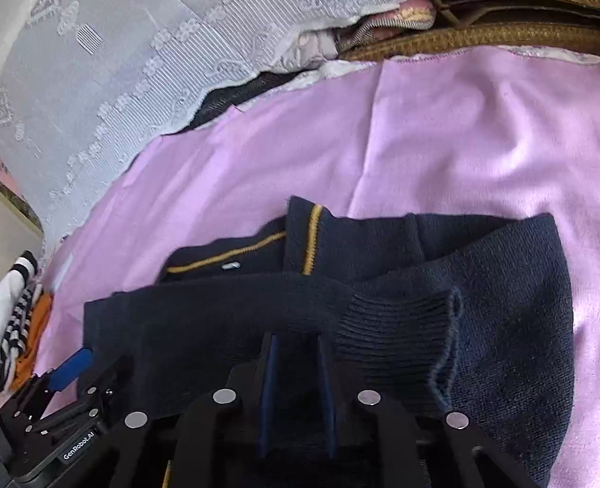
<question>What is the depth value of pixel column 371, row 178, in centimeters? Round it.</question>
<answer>approx. 20 cm</answer>
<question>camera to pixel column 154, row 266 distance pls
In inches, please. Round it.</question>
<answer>approx. 11 in</answer>
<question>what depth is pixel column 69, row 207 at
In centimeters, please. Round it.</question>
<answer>approx. 70 cm</answer>
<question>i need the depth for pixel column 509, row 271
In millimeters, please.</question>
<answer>approx. 100 mm</answer>
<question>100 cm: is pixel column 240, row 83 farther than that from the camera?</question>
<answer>no</answer>
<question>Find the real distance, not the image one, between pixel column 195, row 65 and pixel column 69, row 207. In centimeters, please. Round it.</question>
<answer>approx. 63 cm</answer>
